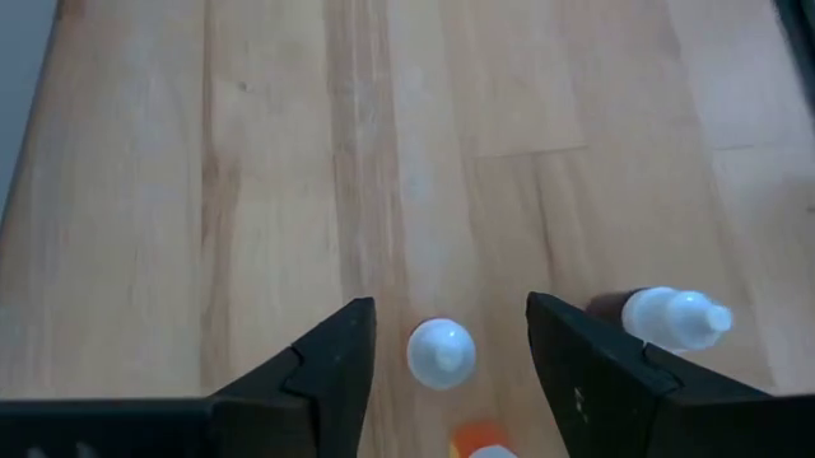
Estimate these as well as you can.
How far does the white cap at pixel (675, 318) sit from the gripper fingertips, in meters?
Approximately 0.055 meters.
